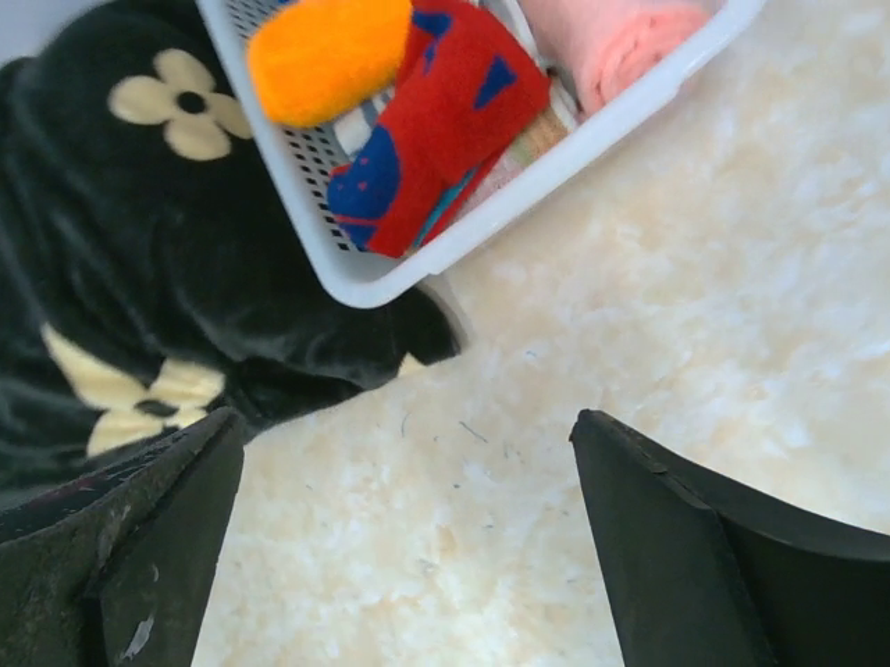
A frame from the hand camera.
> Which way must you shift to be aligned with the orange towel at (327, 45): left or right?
left
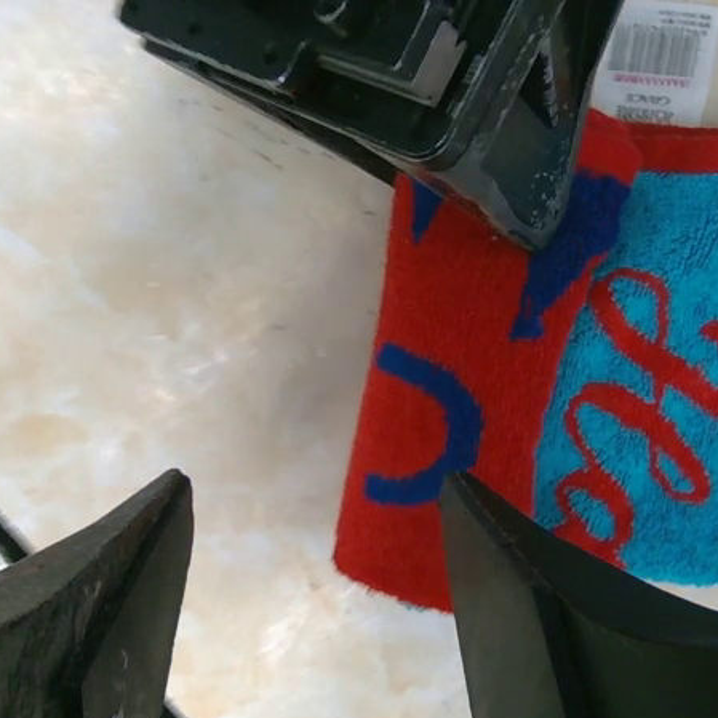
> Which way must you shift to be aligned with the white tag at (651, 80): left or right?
right
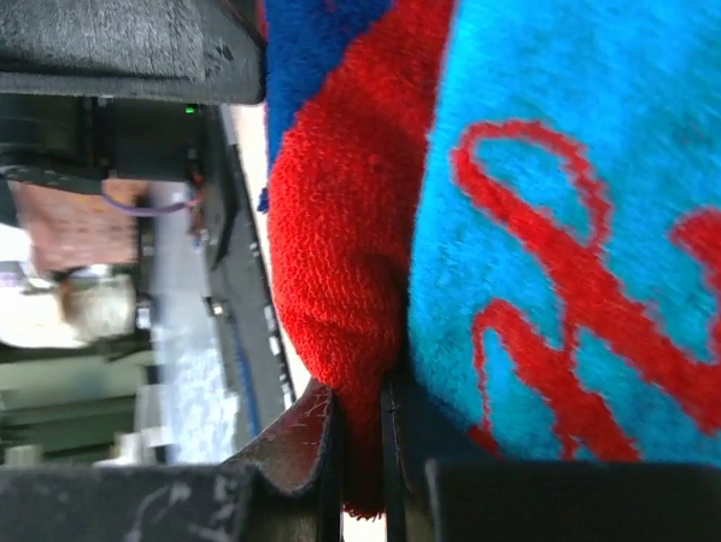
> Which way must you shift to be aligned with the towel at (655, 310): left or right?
right
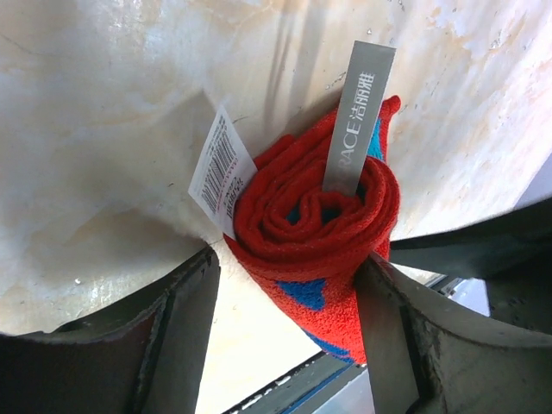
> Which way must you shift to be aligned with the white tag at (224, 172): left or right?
left
